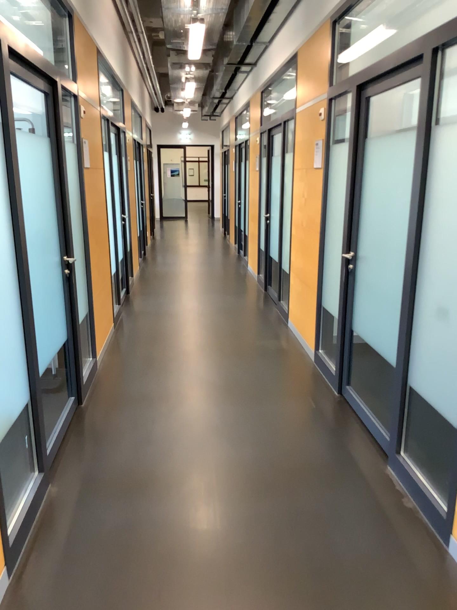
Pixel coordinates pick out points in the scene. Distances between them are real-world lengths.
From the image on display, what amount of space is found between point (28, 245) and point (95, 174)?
774 mm

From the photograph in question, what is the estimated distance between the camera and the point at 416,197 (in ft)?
7.68

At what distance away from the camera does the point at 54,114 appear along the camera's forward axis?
2922mm

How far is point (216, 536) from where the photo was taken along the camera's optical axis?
2.21 meters

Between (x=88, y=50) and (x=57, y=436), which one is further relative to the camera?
(x=88, y=50)

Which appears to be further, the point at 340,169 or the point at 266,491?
the point at 340,169

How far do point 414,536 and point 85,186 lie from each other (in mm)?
3164

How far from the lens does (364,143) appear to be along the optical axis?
323 cm

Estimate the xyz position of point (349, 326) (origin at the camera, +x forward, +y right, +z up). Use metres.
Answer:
(3.49, 0.85, -0.19)

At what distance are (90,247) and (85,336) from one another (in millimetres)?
700

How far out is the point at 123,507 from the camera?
2.39 m

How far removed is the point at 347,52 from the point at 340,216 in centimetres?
170

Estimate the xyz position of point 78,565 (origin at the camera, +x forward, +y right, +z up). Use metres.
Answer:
(2.05, -0.60, -1.08)

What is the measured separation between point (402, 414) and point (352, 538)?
72cm

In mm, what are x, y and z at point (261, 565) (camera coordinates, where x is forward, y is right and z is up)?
(2049, 139, -1081)

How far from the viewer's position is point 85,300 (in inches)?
157

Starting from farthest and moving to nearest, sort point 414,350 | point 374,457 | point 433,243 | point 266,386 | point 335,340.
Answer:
1. point 266,386
2. point 335,340
3. point 374,457
4. point 414,350
5. point 433,243

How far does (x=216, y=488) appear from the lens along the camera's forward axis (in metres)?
2.55

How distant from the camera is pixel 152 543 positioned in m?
2.16

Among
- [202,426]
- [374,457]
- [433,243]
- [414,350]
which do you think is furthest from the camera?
[202,426]

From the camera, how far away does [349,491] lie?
2520 millimetres

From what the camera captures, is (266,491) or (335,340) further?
(335,340)

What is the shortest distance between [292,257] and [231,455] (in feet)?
7.72
